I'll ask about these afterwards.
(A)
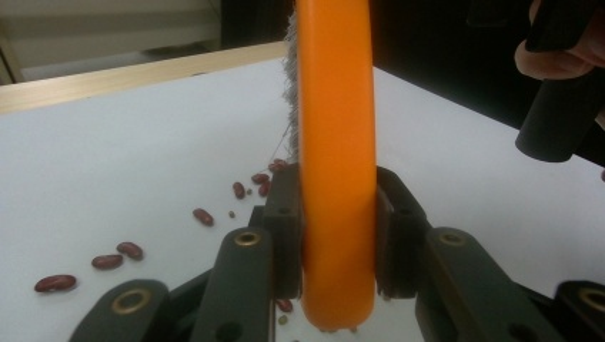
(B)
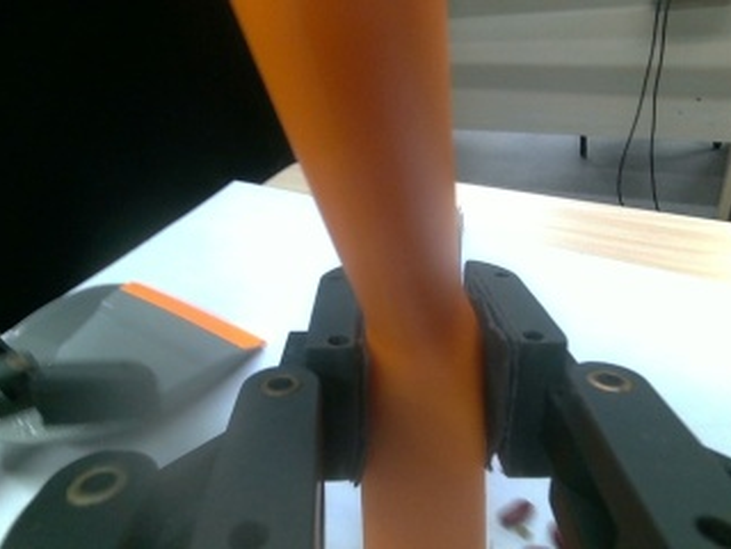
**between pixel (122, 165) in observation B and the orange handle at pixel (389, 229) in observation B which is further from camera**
Pixel (122, 165) in observation B is the farther one.

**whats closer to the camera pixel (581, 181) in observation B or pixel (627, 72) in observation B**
That's pixel (627, 72) in observation B.

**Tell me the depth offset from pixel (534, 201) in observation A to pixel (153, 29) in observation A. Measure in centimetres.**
Just about 104.8 cm.

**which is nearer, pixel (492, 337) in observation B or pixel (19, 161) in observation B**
Should be pixel (492, 337) in observation B.

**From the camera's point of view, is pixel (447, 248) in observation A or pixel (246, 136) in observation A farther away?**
The farther one is pixel (246, 136) in observation A.

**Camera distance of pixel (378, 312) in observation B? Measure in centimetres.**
That's 7.7 cm.

